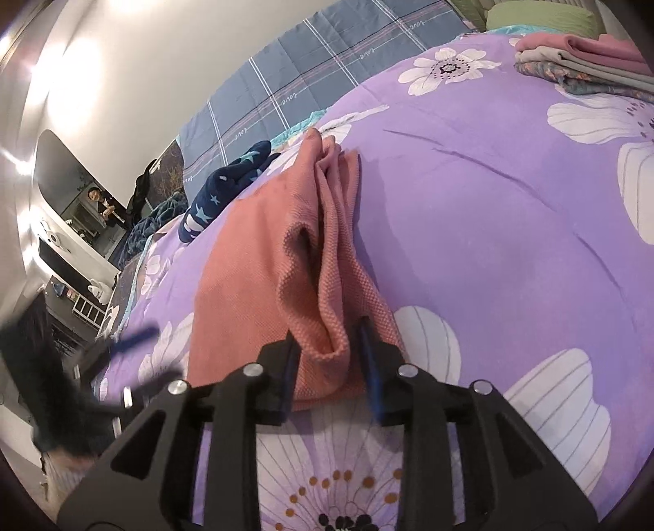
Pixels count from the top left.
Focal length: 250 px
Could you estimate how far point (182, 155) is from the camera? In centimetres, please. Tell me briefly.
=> Point (182, 155) lies at roughly 113.2 centimetres from the camera.
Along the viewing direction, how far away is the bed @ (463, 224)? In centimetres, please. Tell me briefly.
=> From the lens, the bed @ (463, 224) is about 12.0 centimetres away.
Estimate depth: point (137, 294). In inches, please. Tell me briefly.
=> The camera sees point (137, 294) at a depth of 28.9 inches.
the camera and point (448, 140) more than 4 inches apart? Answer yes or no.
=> Yes.
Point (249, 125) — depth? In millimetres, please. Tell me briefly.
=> The z-distance from the camera to point (249, 125) is 920 millimetres.
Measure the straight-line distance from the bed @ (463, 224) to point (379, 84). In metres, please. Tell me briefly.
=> The direct distance between the bed @ (463, 224) and point (379, 84) works out to 0.558 metres.
